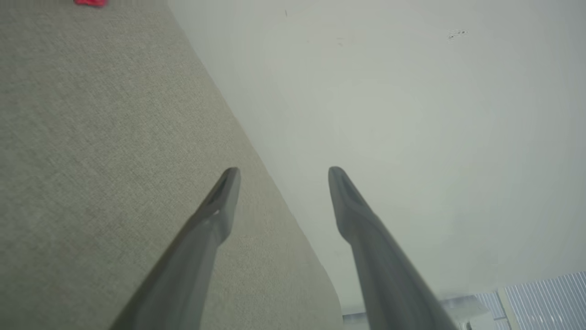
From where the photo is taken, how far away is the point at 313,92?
23.48 inches

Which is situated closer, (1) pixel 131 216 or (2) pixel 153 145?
(1) pixel 131 216

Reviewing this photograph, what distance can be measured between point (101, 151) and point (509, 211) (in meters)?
1.123

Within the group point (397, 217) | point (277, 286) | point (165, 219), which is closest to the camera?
point (165, 219)

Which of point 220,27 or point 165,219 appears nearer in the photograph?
point 165,219

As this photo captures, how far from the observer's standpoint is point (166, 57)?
0.947ft

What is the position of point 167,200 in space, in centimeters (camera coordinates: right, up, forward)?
(-11.9, -4.1, 21.1)

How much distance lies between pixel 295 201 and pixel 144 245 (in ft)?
2.069

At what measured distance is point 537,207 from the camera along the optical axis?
73.0cm

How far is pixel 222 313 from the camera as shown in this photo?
0.739 feet

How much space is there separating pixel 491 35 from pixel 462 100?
0.528 feet

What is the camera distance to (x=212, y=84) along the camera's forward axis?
1.299ft

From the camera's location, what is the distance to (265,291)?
30.7 cm

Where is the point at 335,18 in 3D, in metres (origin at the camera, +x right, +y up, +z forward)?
(0.102, 0.324, 0.511)

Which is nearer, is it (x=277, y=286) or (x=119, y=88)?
(x=119, y=88)

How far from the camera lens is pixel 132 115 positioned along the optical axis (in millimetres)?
207

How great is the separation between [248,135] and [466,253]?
97.6cm

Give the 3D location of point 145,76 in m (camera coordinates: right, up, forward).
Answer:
(-0.159, 0.089, 0.239)

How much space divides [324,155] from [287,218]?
0.895 ft

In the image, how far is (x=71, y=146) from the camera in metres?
0.152

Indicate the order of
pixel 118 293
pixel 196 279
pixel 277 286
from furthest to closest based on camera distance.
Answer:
pixel 277 286 → pixel 118 293 → pixel 196 279

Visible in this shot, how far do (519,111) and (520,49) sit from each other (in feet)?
0.572

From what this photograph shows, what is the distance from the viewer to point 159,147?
0.224 metres
